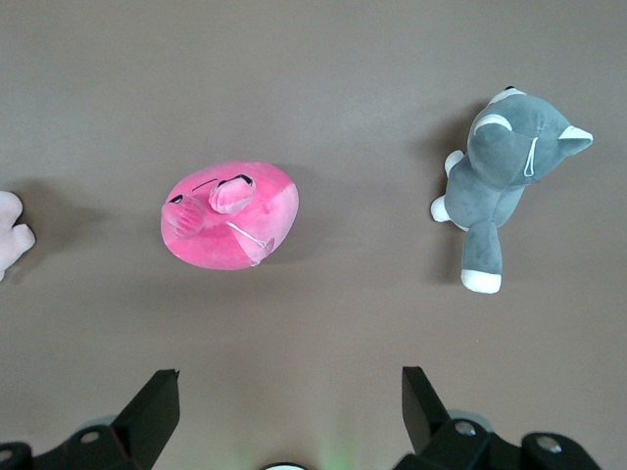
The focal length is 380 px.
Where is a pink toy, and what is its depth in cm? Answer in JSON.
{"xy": [230, 215], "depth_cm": 44.6}
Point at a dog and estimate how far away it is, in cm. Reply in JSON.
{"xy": [505, 181], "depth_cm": 47.5}
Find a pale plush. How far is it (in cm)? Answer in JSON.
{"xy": [12, 240], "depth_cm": 56.2}
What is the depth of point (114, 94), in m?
0.559
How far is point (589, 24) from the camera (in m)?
0.550
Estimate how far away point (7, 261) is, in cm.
56.9
